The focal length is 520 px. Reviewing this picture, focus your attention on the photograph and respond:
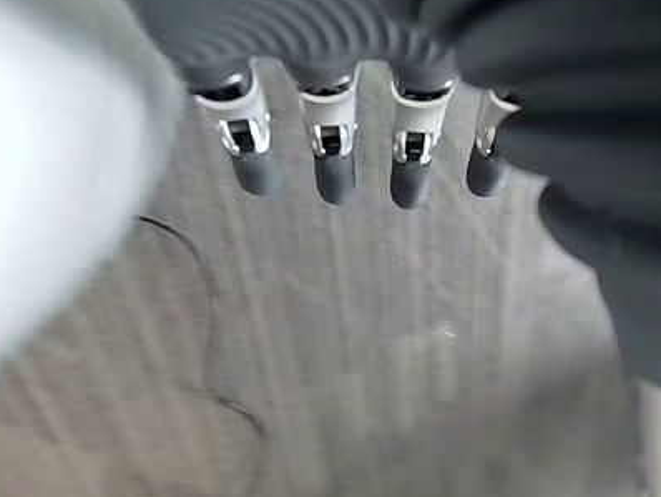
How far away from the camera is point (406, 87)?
140 millimetres

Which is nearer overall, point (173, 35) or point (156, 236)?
point (173, 35)

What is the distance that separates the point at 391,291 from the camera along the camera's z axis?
92.0 centimetres

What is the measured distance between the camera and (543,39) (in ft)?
0.170

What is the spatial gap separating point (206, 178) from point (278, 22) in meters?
0.634

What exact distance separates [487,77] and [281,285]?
2.527 ft

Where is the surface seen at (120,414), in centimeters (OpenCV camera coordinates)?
(-30.6, 25.0, 83.5)

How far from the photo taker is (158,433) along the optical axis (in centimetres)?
87.9

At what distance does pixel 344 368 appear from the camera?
3.174 ft

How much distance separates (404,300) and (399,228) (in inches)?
6.06

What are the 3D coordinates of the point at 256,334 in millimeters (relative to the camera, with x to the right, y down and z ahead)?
(-113, 138, 853)

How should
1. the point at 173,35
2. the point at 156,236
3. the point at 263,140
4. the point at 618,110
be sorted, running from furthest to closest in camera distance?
the point at 156,236 → the point at 263,140 → the point at 173,35 → the point at 618,110

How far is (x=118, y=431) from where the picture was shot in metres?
0.849

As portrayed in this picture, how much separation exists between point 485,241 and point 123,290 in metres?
0.602

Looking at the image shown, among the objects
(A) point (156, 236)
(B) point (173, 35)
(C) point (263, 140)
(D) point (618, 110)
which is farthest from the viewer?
(A) point (156, 236)

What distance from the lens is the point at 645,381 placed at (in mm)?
64

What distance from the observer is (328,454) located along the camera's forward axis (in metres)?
1.071

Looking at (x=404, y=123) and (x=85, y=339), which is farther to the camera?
(x=85, y=339)

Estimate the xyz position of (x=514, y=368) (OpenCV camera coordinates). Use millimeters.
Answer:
(441, 288, 1189)

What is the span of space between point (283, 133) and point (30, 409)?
0.509 metres

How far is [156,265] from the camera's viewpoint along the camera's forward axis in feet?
2.423

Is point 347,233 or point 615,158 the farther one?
point 347,233

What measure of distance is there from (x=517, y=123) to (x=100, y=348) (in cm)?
79.5
